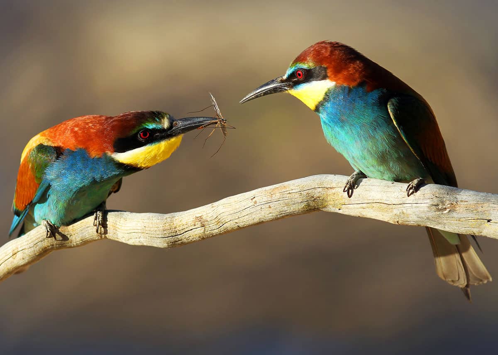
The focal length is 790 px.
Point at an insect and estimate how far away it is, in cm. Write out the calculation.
Location: (217, 123)
Edge pixels: (212, 94), (216, 154)
Size in the image = sqrt((216 - 212)^2 + (154 - 94)^2) = 60 px
Actual size ≈ 3.8 cm
Distance = focal length * actual size / size in the image = 790 * 3.8 / 60 = 50.0 cm
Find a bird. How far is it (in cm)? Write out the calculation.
Location: (379, 136)
Edge pixels: (309, 47), (491, 279)
Size in the image = sqrt((491 - 309)^2 + (279 - 47)^2) = 295 px
Actual size ≈ 17.7 cm
Distance = focal length * actual size / size in the image = 790 * 17.7 / 295 = 47.4 cm
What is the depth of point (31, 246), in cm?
52.9
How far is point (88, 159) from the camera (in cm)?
50.0
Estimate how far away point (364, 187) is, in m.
0.441
